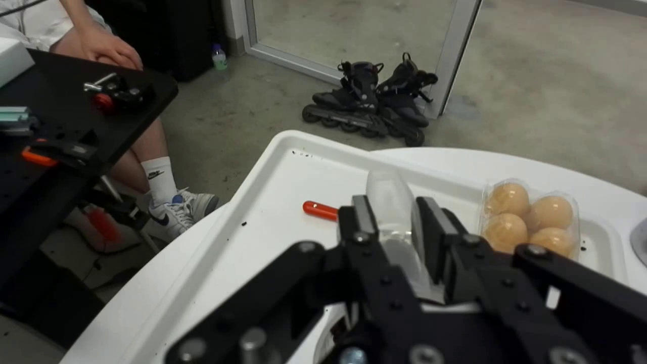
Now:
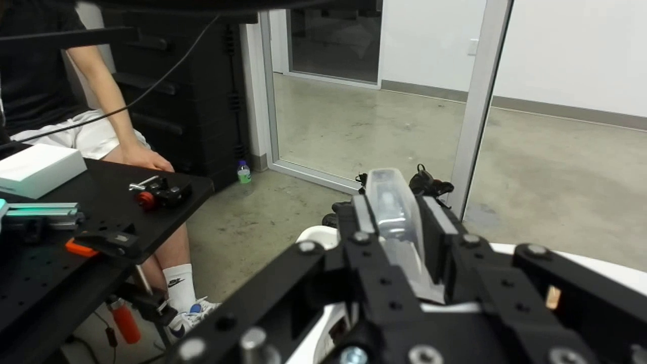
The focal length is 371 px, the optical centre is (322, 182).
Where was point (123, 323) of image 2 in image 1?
[99, 225]
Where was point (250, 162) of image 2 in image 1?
[225, 45]
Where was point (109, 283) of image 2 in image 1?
[75, 193]
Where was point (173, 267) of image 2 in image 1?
[151, 160]
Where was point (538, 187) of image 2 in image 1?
[522, 79]
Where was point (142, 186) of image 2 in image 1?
[98, 86]
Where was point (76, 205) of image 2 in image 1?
[25, 109]
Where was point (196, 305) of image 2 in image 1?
[177, 196]
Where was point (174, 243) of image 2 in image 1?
[150, 136]
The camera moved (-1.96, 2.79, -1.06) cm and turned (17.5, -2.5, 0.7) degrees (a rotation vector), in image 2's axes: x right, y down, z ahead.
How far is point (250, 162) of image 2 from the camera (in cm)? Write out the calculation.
Same point in image 1: (225, 45)
Lens distortion: small
Without the rotation = (225, 45) rotated by (-17.5, 2.5, -0.7) degrees = (247, 166)
Disparity in y = 166 − 162 = 4 px, too small to triangulate
Estimated depth ≈ 256.0 cm
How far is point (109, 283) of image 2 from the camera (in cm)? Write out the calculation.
Same point in image 1: (75, 193)
Lens distortion: small
Without the rotation = (75, 193) rotated by (-17.5, 2.5, -0.7) degrees = (85, 312)
Disparity in y = 312 − 283 = 29 px
Pixels from centre = 312 − 182 = 130 px
Depth = (focal length × move down − pixels from centre × move ahead) ÷ disparity = (371 × 2.79 − 130 × (-1.06)) ÷ 29 = (1035.09 − (-137.8)) ÷ 29 = 1172.89 ÷ 29 = 40.4 cm
